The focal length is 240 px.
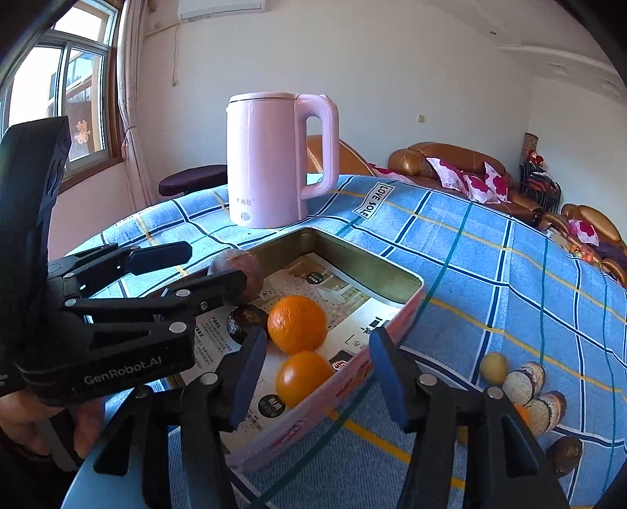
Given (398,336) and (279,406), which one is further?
(398,336)

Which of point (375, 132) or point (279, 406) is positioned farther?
point (375, 132)

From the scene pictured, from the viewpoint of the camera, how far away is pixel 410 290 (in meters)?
0.21

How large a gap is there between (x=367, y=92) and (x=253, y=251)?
2.45 meters

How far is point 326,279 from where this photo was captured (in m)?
0.26

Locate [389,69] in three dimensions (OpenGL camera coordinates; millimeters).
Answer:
(753, 2051, -1744)

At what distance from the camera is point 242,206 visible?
360 mm

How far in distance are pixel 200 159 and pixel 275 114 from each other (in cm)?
201.4

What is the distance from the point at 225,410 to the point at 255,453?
5.6 cm

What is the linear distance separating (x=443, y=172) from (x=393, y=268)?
7.253ft

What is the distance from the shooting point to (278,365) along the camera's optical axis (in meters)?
0.17

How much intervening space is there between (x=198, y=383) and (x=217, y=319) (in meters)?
0.15

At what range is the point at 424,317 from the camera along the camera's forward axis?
215 mm

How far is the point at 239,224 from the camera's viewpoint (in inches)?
14.82

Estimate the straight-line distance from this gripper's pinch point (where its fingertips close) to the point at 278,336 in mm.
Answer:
49

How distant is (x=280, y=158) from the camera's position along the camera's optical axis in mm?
328

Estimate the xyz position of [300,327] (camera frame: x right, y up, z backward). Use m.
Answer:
(-0.011, -0.041, -0.166)

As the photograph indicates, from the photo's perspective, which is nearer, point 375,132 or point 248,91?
point 248,91

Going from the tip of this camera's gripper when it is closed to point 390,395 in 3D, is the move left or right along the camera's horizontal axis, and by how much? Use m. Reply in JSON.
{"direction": "right", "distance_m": 0.026}

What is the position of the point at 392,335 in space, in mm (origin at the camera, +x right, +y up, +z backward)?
(55, -48, -163)

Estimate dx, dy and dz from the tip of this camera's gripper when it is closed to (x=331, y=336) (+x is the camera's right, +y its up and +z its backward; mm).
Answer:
(12, -20, -69)

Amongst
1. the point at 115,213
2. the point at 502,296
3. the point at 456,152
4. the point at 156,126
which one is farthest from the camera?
the point at 456,152

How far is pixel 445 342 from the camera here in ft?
0.62

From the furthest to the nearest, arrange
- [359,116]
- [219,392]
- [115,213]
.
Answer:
[359,116] > [115,213] > [219,392]

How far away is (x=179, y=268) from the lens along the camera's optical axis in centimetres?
26.1

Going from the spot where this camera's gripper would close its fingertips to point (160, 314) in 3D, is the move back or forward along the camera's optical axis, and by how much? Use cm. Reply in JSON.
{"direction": "back", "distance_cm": 5.1}

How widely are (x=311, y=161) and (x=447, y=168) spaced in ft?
5.00
